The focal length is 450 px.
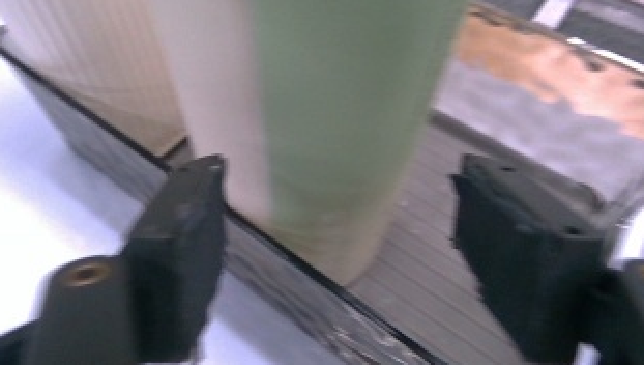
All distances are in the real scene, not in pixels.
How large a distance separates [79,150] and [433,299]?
0.194 m

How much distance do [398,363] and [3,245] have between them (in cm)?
19.4

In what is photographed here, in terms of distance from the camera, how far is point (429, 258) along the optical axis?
0.722ft

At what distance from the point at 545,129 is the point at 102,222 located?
23.0 centimetres

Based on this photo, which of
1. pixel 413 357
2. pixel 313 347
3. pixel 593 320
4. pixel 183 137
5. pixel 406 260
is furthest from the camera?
pixel 183 137

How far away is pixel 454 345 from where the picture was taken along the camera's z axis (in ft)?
0.655

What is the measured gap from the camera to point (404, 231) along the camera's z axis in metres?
0.227

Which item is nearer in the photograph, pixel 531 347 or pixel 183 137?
pixel 531 347

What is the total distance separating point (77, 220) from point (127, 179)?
0.142ft

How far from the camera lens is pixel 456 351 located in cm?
19.8

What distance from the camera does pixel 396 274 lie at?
21.5cm

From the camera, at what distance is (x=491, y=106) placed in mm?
245

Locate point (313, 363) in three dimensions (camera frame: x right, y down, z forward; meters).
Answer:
(-0.004, 0.076, 0.194)

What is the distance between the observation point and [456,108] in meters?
0.260

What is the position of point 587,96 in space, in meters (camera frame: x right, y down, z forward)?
(0.122, -0.040, 0.211)

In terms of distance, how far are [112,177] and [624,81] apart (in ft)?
0.797

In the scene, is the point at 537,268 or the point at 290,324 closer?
the point at 537,268

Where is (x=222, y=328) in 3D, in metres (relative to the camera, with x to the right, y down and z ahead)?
(-0.044, 0.064, 0.199)

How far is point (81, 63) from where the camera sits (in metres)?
0.170

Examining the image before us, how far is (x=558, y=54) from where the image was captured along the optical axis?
8.09 inches

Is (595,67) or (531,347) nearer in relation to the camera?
(531,347)

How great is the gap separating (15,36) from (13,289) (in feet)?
0.378

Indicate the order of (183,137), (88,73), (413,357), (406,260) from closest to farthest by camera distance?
(413,357) < (88,73) < (406,260) < (183,137)
